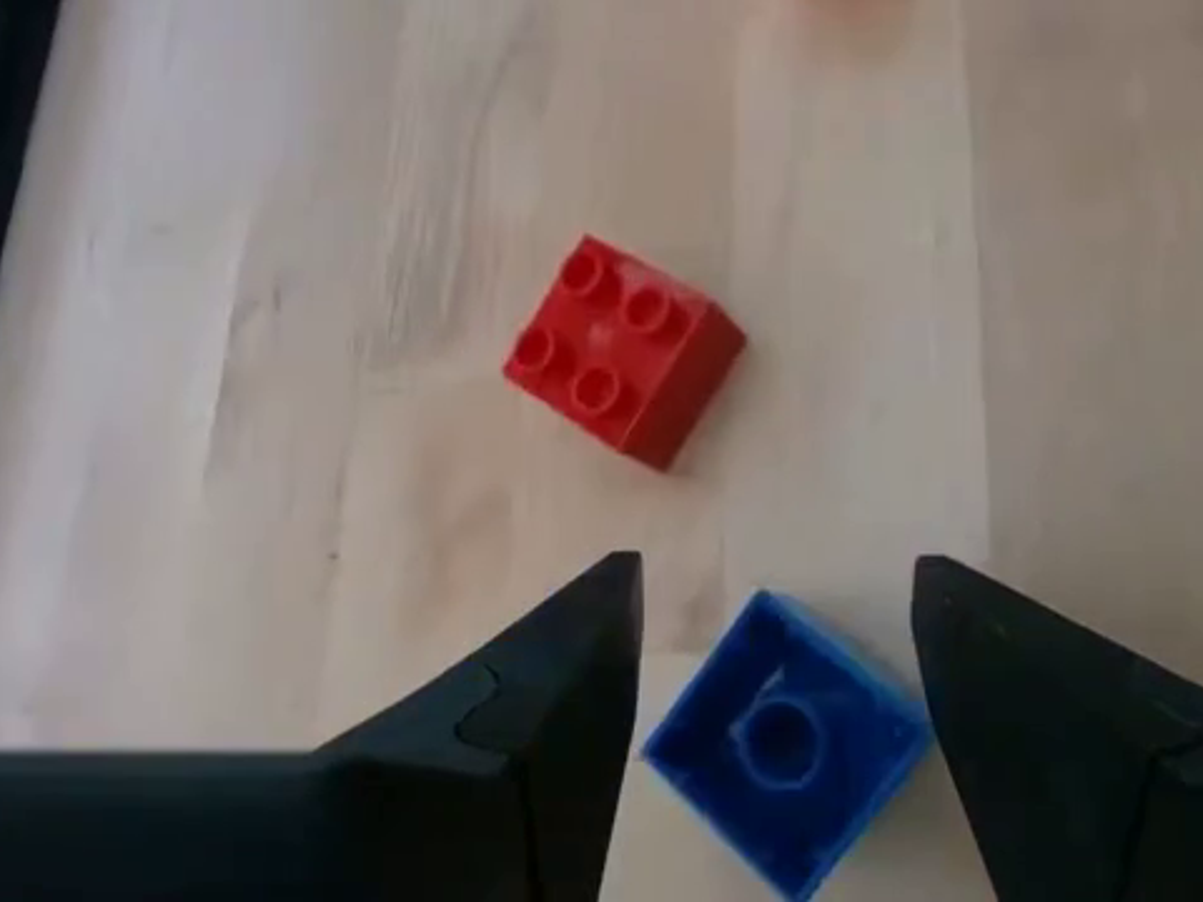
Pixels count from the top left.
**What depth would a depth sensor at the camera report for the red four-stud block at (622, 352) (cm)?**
Around 14.3 centimeters.

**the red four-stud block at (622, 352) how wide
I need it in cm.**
3.6 centimeters wide.

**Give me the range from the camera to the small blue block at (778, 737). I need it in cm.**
Around 12.6 centimeters.

